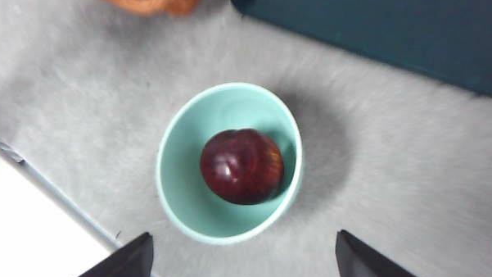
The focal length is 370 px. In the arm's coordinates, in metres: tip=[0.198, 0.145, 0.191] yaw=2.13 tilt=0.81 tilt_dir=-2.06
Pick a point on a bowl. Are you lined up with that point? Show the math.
Bowl: pixel (181, 179)
Spot straight below the gripper: (352, 260)
Error right in the image: about -0.136 m
Error up in the image: about 0.067 m
Image right, in the arm's axes = (cos(yaw), sin(yaw)) = (cos(2.13), sin(2.13)) = (-0.531, 0.848)
Image up, in the arm's axes = (-sin(yaw), cos(yaw)) = (-0.848, -0.531)
Move = error right * image right + error up * image up = -0.136 * (-0.531, 0.848) + 0.067 * (-0.848, -0.531) = (0.015, -0.151) m
New position = tip + move = (0.198, 0.145) + (0.015, -0.151) = (0.213, -0.006) m
Distance to move = sqrt(0.015^2 + (-0.151)^2) = 0.152 m
Lined up (within 0.02 m)? 0.152 >= 0.02, so no
